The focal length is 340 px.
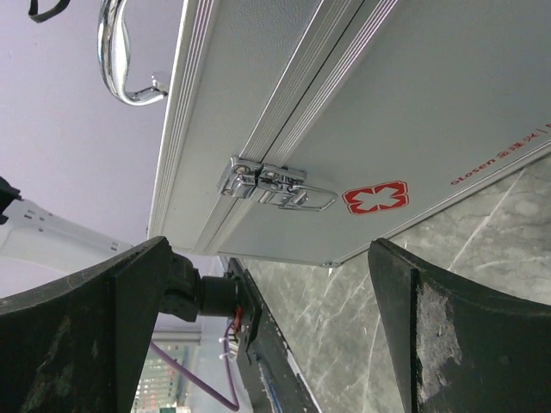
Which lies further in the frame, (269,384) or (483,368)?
(269,384)

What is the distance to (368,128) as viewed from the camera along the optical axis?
13.2 cm

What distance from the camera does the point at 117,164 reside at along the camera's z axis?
71.9cm

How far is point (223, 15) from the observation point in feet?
0.292

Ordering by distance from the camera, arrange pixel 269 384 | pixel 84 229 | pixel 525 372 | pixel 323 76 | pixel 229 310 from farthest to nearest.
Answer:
pixel 229 310
pixel 84 229
pixel 269 384
pixel 323 76
pixel 525 372

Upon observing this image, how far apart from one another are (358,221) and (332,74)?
0.401ft

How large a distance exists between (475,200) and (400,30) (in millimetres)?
123

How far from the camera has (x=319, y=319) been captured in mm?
316

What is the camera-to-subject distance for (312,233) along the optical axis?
0.748 feet

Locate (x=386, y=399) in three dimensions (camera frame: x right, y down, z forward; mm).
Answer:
(68, 128, 220)

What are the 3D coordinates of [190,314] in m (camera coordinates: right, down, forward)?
(-0.136, 0.164, 0.501)

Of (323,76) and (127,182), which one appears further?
(127,182)

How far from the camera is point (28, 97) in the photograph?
25.36 inches

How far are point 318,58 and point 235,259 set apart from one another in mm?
558

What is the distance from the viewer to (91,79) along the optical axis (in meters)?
0.670

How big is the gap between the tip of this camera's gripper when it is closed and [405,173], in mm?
71

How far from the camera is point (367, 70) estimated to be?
107 millimetres

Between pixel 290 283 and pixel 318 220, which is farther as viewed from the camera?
pixel 290 283

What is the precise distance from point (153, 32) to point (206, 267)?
1.764 feet

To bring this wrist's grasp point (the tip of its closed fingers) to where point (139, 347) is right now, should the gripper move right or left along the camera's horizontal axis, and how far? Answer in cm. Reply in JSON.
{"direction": "left", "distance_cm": 4.6}

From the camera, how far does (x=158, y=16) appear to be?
0.682 meters

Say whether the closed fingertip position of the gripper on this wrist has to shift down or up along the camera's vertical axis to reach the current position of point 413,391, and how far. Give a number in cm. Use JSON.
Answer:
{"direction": "down", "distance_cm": 4.1}

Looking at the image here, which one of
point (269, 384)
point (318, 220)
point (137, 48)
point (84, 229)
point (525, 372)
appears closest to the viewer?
point (525, 372)

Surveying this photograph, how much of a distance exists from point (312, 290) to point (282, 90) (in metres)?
0.259

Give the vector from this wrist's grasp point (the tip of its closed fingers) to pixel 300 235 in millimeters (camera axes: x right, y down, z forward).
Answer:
(15, 4, 81)

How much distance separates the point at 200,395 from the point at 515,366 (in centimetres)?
82.1

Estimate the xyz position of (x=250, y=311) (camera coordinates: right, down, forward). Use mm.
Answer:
(-44, 151, 477)
